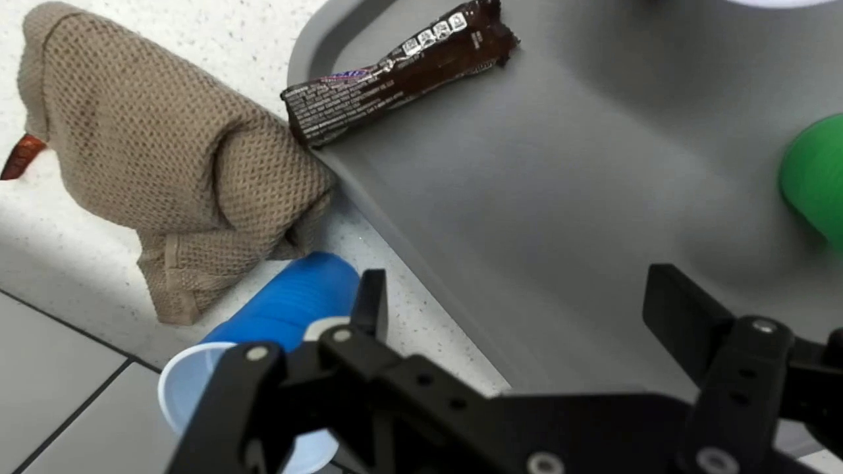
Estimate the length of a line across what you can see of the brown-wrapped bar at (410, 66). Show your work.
Actual span ≈ 12.2 cm
Edge pixels: (289, 122), (505, 24)
Span in the image = √((505 − 289)² + (122 − 24)²) = 237 px
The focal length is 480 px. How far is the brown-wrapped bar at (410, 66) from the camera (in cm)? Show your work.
Distance = focal length × actual span / span in the image = 480 × 12.2 / 237 = 24.7 cm
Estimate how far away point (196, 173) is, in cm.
24.7
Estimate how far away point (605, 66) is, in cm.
25.4
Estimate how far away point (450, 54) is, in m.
0.238
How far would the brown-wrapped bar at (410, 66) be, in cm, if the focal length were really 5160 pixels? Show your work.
Distance = focal length × actual span / span in the image = 5160 × 12.2 / 237 = 265.6 cm
